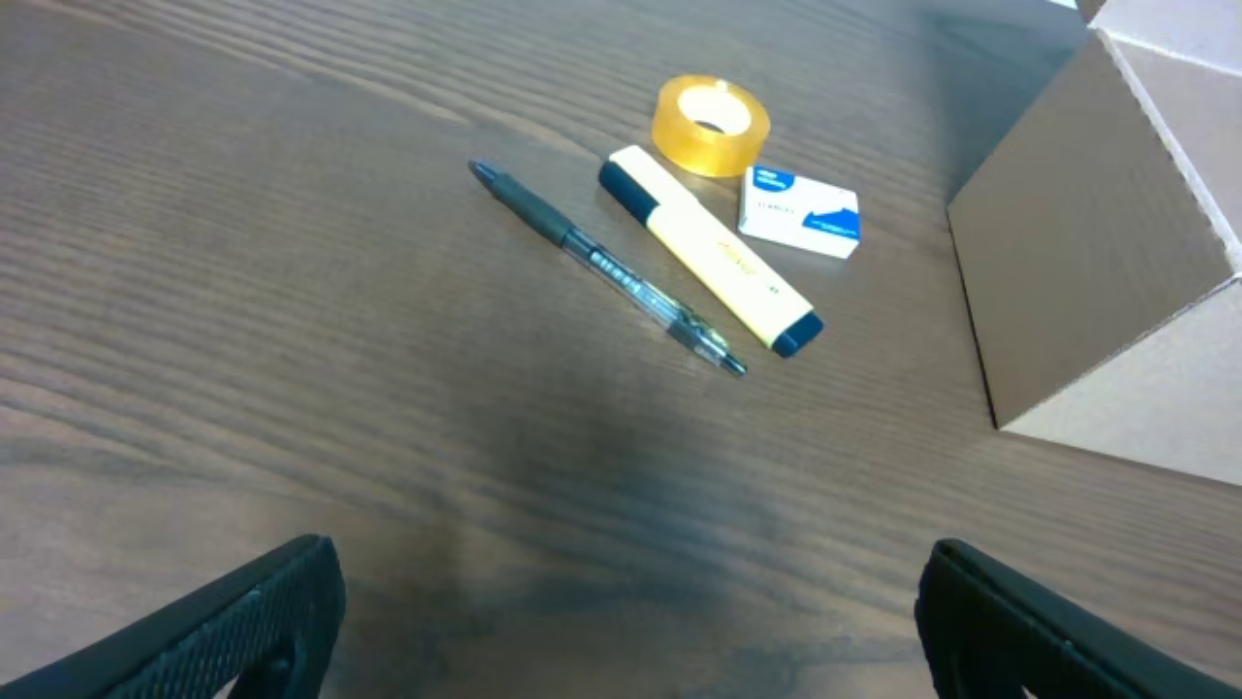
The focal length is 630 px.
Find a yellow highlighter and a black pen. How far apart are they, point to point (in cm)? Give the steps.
Yellow highlighter: pixel (726, 265), depth ≈ 25.5 cm
Black pen: pixel (546, 220), depth ≈ 25.5 cm
Gap in the image plane ≈ 7.5 cm
Depth gap = 25.5 - 25.5 = 0.0 cm
Total distance = √(gap in the image plane² + depth gap²) = √(7.5² + 0.0²) = 7.5 cm
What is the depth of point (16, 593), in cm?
16.0
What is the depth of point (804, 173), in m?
0.319
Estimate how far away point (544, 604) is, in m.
0.185
